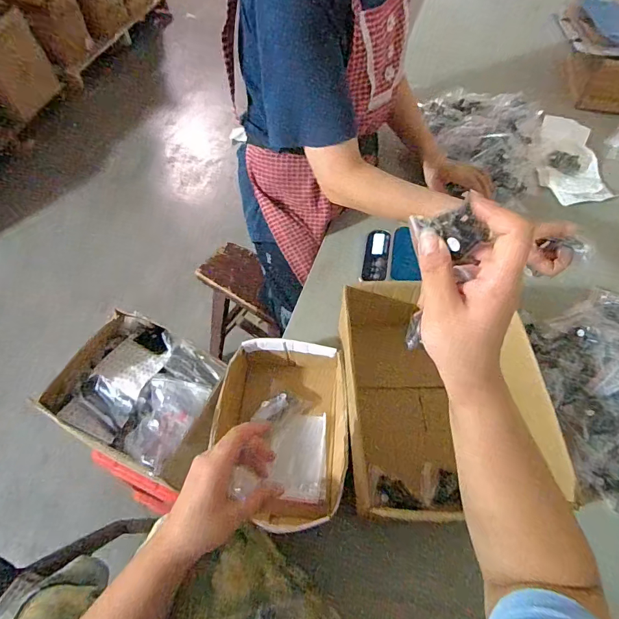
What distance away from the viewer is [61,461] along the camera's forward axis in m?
1.411

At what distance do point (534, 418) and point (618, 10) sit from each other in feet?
3.782

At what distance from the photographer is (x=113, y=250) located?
2097 mm

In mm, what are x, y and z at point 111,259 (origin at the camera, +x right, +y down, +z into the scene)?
(-1025, -261, 2081)

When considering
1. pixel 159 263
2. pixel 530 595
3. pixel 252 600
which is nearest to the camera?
pixel 530 595

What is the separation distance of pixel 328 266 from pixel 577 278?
0.484 meters

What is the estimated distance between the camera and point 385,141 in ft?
3.126

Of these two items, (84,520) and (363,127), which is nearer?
(363,127)

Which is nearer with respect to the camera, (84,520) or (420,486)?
(420,486)

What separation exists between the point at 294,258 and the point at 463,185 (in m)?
0.401

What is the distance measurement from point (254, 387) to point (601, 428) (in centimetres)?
50.4

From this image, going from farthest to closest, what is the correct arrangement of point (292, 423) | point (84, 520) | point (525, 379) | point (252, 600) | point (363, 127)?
point (84, 520) > point (363, 127) > point (292, 423) > point (525, 379) > point (252, 600)

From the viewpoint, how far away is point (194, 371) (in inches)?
32.93

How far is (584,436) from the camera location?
55.4cm

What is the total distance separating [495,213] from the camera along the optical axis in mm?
257

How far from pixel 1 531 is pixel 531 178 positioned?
6.525 feet

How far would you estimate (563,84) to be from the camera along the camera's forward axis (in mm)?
1113

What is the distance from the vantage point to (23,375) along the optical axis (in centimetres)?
196.3

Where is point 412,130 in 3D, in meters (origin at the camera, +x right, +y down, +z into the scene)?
(0.233, -0.407, 0.909)

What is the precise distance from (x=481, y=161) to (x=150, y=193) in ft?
6.382

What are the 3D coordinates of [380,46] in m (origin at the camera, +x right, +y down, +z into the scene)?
(0.121, -0.448, 0.683)

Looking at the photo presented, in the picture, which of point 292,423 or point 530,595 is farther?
point 292,423

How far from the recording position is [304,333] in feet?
2.358
